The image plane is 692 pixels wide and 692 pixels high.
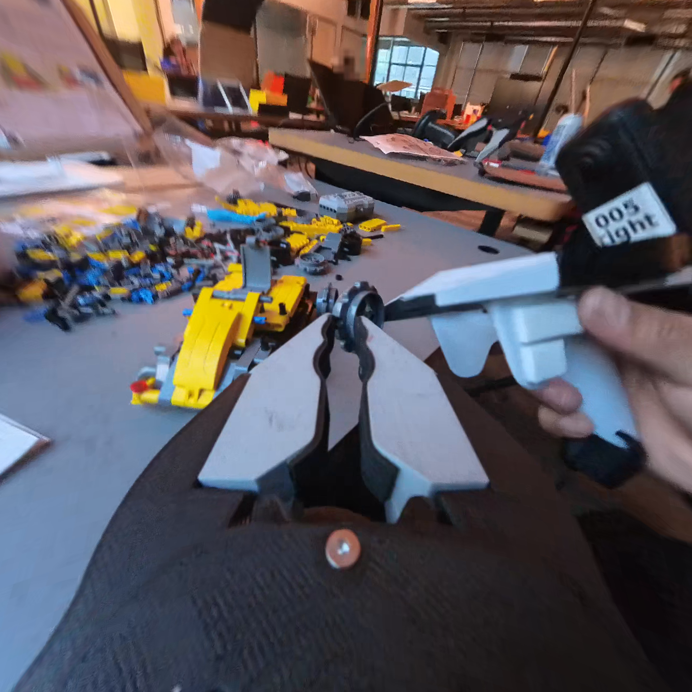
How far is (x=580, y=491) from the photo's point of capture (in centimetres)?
26.3

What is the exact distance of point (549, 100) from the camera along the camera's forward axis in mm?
3139

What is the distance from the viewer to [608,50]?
16.037 ft

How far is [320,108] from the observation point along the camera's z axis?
4045 mm

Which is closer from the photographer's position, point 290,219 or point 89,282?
point 89,282

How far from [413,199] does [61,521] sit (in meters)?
0.71

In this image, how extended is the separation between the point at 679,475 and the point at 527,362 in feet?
0.33

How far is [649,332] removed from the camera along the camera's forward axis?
12.4 cm

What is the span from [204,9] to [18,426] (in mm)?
2085

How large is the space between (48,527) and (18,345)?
0.497ft

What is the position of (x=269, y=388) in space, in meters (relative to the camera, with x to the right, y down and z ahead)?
(-0.023, 0.013, 0.089)

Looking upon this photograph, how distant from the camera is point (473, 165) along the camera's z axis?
68.7 cm

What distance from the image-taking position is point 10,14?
38.6 cm

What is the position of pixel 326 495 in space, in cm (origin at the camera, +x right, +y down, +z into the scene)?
(-1.0, 8.0, 15.6)

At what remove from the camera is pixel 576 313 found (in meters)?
0.13

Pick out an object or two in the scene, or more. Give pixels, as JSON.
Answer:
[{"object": "toothed wheel", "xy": [355, 312]}]

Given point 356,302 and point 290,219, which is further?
point 290,219

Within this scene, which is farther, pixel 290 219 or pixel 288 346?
pixel 290 219
